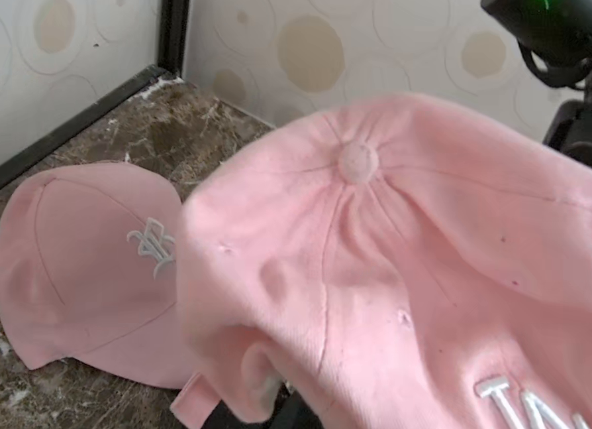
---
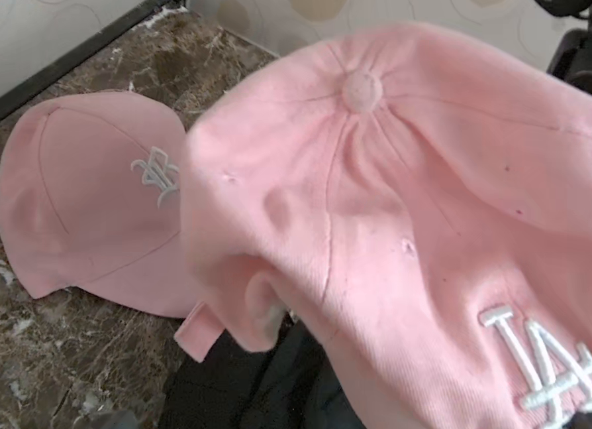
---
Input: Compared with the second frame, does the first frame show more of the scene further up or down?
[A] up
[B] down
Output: [A]
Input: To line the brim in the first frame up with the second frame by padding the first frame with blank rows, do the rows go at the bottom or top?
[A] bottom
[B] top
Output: [A]
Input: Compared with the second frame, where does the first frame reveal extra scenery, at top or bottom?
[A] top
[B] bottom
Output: [A]
